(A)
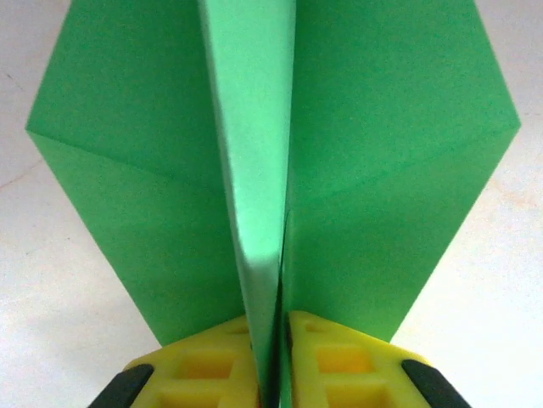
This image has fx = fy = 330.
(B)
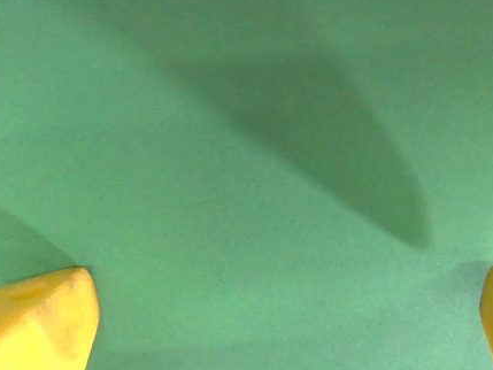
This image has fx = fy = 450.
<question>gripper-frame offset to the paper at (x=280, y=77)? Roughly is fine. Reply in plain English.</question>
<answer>For the tool tip to get to the paper at (x=280, y=77), move it 0in to the left, 2in up and 0in forward.</answer>
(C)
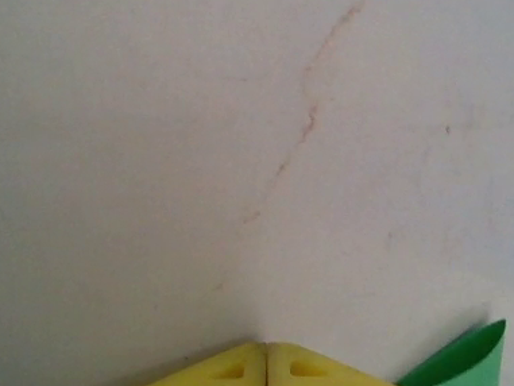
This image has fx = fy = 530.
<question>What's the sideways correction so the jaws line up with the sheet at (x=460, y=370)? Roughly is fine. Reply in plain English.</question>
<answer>Measured sideways from the fingers, the position of the sheet at (x=460, y=370) is 2in to the right.</answer>
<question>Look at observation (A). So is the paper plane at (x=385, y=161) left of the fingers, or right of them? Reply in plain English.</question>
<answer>Horizontally, the paper plane at (x=385, y=161) is offset from the gripper to the right.</answer>
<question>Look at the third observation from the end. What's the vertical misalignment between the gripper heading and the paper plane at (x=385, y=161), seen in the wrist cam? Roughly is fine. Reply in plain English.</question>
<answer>From the hand camera's perspective, the paper plane at (x=385, y=161) is offset from the gripper centerline by 2in up.</answer>
